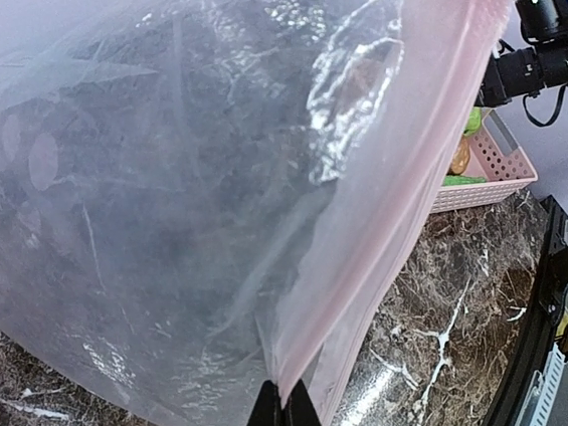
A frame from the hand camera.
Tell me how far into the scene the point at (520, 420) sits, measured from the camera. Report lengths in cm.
31.3
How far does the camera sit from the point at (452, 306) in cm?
36.8
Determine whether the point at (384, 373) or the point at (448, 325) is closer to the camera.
point at (384, 373)
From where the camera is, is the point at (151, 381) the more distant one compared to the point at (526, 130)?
No.
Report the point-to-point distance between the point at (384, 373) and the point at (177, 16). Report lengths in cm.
42.6
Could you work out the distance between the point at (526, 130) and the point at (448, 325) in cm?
46.2
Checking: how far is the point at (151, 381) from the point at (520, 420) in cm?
43.4
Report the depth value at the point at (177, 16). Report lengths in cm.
31.8
